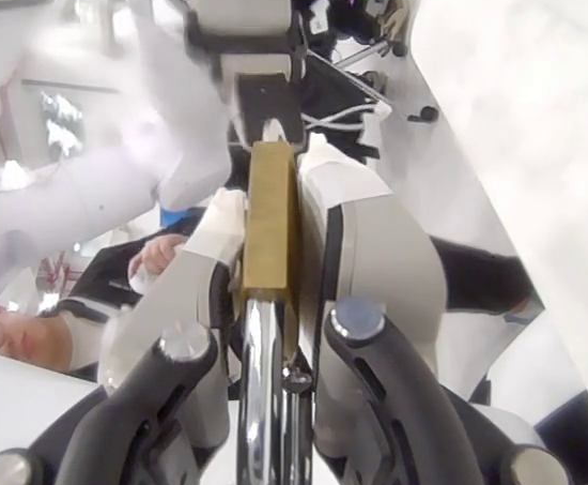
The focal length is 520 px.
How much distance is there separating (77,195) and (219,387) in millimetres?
506

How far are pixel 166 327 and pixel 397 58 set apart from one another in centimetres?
230.3

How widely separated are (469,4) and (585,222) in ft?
0.772

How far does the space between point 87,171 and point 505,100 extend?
41.2 cm

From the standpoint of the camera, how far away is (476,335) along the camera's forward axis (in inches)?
45.23

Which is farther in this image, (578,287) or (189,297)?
(578,287)

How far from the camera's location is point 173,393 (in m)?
0.077

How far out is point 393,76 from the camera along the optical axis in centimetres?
219.9

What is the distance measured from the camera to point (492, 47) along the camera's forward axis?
0.391 metres

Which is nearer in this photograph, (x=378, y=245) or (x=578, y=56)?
(x=378, y=245)

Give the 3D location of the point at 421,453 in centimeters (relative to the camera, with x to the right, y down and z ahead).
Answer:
(1.6, 2.7, 6.7)

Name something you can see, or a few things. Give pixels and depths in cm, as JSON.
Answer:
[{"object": "lock", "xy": [273, 225], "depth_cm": 9.4}, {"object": "chromed shackle", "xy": [262, 396], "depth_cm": 9.0}]

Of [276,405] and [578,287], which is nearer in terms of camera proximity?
[276,405]

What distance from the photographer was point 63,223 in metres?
0.535

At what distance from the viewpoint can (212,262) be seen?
0.100 m

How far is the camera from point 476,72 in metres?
0.413

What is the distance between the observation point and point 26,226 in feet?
1.677

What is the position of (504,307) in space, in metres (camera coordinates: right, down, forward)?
(0.397, 0.123, 0.984)
